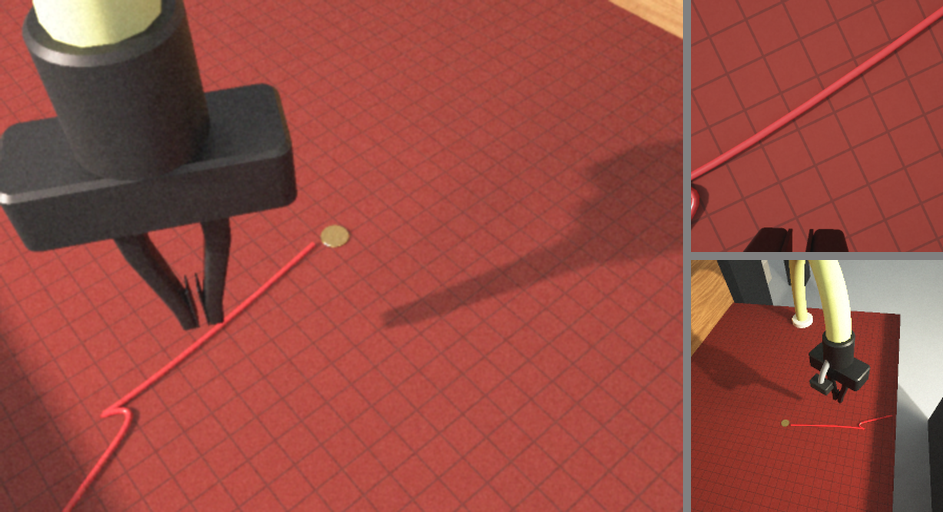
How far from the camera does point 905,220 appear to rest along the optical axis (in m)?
0.193

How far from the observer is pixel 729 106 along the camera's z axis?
0.191 m

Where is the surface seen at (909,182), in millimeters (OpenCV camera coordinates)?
(55, 33, 190)

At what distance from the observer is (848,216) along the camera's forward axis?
194mm

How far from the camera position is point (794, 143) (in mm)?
192

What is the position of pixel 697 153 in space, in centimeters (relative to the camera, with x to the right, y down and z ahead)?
(-7.0, 1.6, 19.5)

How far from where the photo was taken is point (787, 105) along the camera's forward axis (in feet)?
0.623

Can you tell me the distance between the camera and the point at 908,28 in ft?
0.599

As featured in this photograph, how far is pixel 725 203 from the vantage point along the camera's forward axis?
0.197 m

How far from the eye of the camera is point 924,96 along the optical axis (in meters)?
0.186

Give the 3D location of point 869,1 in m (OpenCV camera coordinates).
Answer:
(0.030, -0.072, 0.182)

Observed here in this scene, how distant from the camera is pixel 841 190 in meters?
0.193
